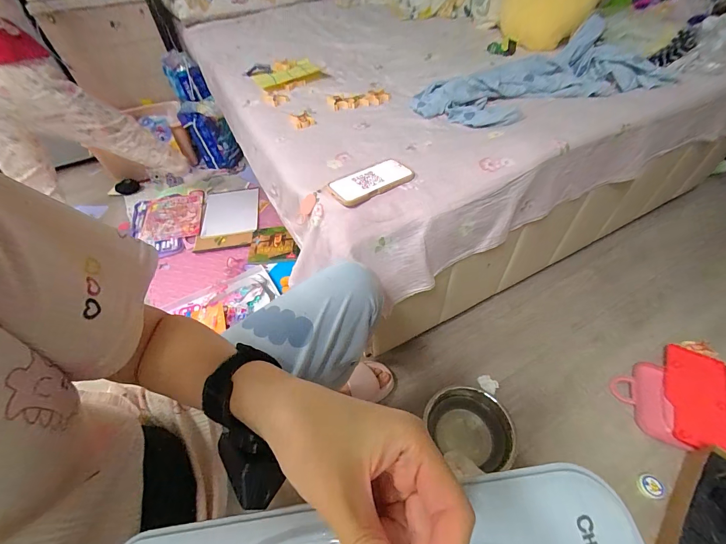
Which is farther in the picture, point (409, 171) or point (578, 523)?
point (409, 171)

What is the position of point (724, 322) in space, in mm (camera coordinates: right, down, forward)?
(1014, 143, 924)

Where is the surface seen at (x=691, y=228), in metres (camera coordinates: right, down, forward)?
(1.199, -0.159, 1.201)

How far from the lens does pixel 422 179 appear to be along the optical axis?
624 mm

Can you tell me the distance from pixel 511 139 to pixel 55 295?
0.766m

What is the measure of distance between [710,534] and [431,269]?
752 mm

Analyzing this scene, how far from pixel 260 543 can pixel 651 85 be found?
115.3 cm

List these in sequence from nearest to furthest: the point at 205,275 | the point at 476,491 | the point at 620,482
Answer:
the point at 476,491
the point at 620,482
the point at 205,275

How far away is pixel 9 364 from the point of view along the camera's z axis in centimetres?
20.7

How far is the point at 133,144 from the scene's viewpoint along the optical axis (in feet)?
3.732

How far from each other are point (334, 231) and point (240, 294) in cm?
60.1

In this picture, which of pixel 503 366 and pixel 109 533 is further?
pixel 503 366

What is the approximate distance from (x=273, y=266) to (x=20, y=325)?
0.916m

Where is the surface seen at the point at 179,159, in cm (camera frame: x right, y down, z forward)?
(-70.4, -43.1, 125.9)

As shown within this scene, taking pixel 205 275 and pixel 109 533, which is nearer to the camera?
pixel 109 533

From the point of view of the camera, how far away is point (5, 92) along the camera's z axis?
90.1cm

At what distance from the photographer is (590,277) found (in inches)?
41.37

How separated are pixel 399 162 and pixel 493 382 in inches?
22.94

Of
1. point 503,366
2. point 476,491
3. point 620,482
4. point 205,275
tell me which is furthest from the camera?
point 205,275

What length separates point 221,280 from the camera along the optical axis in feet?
3.673

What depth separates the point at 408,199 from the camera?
0.607 metres

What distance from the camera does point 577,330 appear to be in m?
0.935

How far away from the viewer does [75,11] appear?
132.6cm
